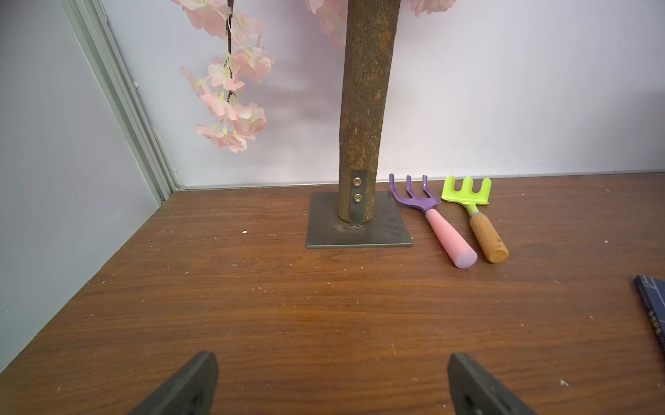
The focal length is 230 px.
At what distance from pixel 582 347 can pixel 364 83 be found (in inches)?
11.96

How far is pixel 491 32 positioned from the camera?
38.8 cm

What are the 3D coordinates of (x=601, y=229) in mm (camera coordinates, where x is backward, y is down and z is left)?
(-334, 9, -386)

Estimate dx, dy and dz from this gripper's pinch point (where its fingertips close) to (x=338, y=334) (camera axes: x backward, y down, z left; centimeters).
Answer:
(-12.2, 4.8, -0.6)

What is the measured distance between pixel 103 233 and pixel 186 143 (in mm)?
197

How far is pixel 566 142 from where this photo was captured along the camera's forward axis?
0.49 metres

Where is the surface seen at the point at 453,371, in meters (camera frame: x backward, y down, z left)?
(-0.087, 0.052, -0.045)

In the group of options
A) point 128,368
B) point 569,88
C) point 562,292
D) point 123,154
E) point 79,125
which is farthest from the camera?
point 569,88

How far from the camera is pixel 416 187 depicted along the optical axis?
0.44 meters

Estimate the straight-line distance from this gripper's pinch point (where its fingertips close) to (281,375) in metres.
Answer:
0.13

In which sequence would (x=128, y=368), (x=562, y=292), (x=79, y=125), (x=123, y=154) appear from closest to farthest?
(x=128, y=368) → (x=562, y=292) → (x=79, y=125) → (x=123, y=154)

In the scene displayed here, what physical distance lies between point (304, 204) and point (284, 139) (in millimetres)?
137

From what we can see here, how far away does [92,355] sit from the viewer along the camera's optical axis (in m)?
0.21

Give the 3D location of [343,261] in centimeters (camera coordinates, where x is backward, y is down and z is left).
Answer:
(-29.0, 4.7, -1.4)

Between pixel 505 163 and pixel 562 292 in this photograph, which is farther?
pixel 505 163

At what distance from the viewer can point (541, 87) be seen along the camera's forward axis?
0.44 meters

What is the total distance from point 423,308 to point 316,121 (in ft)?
1.12

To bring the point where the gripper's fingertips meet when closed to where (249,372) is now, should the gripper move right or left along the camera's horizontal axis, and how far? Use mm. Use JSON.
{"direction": "left", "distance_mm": 69}

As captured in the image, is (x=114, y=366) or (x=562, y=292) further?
(x=562, y=292)

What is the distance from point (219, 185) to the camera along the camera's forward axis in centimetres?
48.1

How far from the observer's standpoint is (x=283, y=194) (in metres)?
0.43

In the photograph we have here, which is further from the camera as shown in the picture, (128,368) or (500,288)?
(500,288)

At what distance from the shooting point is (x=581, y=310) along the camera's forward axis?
234mm

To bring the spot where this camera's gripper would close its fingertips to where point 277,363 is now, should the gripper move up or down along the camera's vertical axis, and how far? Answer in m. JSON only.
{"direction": "down", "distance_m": 0.063}

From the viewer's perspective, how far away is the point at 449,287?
0.842 ft

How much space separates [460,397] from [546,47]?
1.867 feet

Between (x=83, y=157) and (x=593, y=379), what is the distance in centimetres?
60.8
